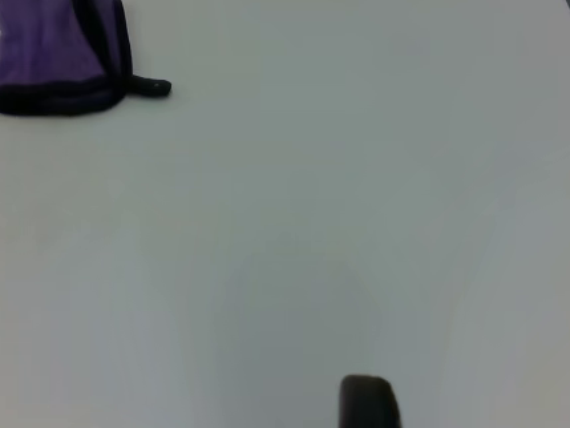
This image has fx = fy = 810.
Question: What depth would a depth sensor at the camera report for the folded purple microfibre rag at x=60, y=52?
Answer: 23.4 inches.

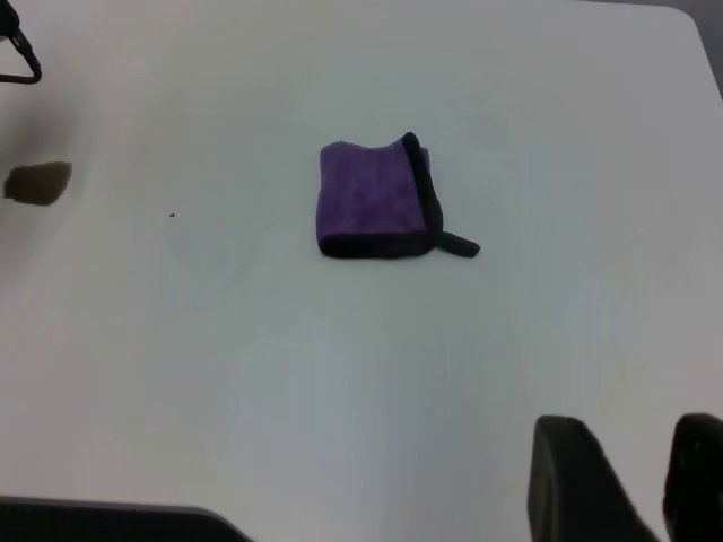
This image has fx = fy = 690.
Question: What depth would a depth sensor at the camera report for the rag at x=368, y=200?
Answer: 23.1 inches.

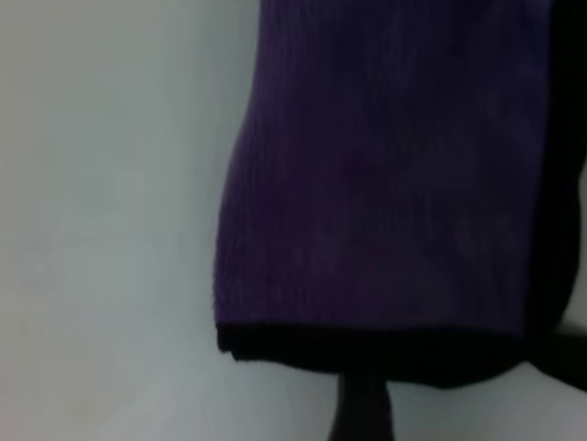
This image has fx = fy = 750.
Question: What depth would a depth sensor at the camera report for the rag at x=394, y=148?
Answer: 8.9 inches.

